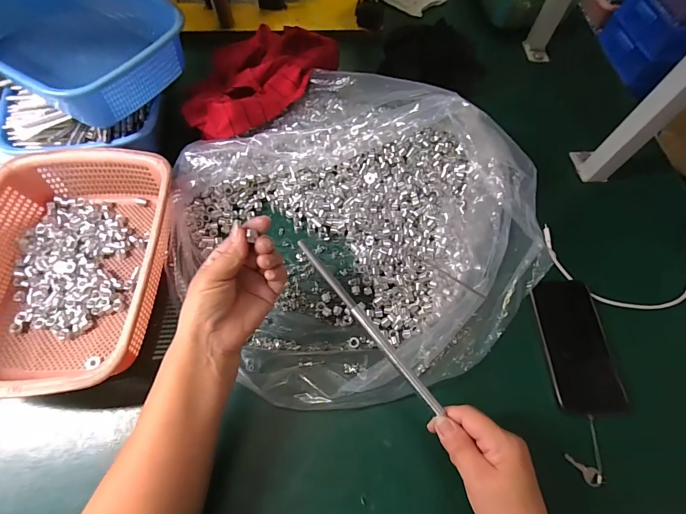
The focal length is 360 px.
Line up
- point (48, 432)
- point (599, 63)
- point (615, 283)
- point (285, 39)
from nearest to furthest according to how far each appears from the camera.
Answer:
point (48, 432) < point (615, 283) < point (285, 39) < point (599, 63)

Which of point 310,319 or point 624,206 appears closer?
point 310,319

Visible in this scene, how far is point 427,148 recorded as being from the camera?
52.5cm

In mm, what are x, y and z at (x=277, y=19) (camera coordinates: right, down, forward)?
(-126, -454, 686)

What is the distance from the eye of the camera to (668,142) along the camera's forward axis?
1.210m

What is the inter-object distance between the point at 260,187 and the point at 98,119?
216mm

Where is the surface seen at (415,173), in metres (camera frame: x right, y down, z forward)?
(0.103, -0.118, 0.509)

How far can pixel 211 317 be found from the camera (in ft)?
1.061

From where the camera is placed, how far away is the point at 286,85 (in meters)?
0.532

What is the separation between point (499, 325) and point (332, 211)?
0.260 meters

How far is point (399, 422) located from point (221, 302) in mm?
234

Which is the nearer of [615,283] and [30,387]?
[30,387]

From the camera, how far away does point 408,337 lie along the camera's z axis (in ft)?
1.410

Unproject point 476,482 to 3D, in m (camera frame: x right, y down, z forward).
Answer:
(0.113, 0.192, 0.305)

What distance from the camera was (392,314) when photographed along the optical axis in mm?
442

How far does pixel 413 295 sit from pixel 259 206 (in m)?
0.249

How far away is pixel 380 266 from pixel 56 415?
401 mm

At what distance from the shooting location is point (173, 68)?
1.620 ft

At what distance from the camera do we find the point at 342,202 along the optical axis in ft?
1.662

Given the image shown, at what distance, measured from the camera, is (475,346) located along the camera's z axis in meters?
0.419

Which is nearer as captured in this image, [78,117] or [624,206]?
[78,117]

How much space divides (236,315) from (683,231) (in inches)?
23.56

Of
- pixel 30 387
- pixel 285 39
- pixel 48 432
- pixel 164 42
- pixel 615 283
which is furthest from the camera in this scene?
pixel 285 39
